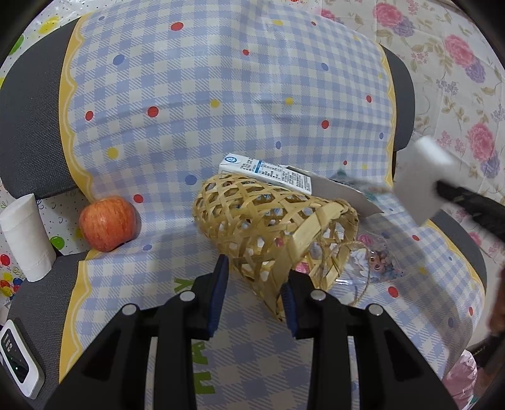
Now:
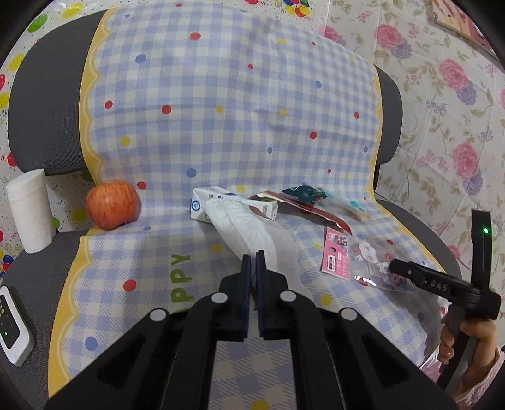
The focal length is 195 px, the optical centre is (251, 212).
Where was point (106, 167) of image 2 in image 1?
[97, 183]
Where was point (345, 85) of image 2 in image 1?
[353, 67]
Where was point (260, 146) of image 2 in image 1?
[267, 142]
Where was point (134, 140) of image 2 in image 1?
[122, 151]
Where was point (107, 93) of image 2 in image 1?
[87, 103]
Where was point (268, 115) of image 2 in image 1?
[273, 105]
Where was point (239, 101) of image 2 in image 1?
[236, 92]
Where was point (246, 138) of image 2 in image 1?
[250, 134]
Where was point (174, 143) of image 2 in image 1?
[166, 149]
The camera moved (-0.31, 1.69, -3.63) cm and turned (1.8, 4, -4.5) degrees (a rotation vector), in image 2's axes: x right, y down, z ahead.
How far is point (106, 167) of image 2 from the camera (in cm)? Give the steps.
In image 1: (97, 183)
Lens distortion: too large to triangulate
Depth by eye ≈ 21.8 cm
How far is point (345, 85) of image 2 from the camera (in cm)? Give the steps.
In image 1: (353, 67)
Lens distortion: too large to triangulate
Depth by eye ≈ 29.5 cm
